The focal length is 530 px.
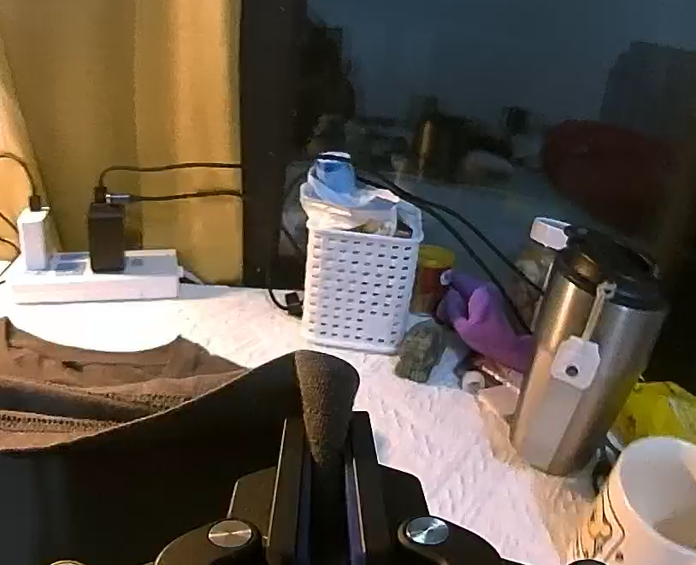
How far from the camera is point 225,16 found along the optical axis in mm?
391

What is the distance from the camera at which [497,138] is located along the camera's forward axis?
2.110 feet

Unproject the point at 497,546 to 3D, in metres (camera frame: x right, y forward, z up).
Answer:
(0.095, 0.294, -0.164)

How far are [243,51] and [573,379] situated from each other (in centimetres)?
37.6

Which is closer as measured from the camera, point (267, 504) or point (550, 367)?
point (267, 504)

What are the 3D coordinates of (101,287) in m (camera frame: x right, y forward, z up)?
(-0.248, 0.496, -0.004)

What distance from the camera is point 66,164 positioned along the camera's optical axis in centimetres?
49.8

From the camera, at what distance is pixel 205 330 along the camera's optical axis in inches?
19.02

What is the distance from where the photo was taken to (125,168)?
0.505 m

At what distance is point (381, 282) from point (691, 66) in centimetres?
70.4

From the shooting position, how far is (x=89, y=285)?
49.1 centimetres

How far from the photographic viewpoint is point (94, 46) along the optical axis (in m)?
0.450

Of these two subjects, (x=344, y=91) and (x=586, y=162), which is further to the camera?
(x=586, y=162)

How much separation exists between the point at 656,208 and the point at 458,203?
415mm

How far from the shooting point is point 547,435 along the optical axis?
33.3 cm

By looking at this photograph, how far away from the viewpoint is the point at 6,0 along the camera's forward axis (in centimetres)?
38.0

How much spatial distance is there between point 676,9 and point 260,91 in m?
0.678

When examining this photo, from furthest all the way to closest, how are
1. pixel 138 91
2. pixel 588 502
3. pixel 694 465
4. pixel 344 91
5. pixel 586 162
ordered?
pixel 586 162 > pixel 344 91 > pixel 138 91 > pixel 588 502 > pixel 694 465

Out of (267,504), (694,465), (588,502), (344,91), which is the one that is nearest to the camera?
(267,504)

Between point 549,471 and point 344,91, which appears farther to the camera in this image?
point 344,91

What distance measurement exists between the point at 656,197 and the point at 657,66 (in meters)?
0.227

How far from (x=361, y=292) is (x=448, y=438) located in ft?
0.481

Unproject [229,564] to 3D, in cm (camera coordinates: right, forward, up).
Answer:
(-1.7, 7.0, -4.2)
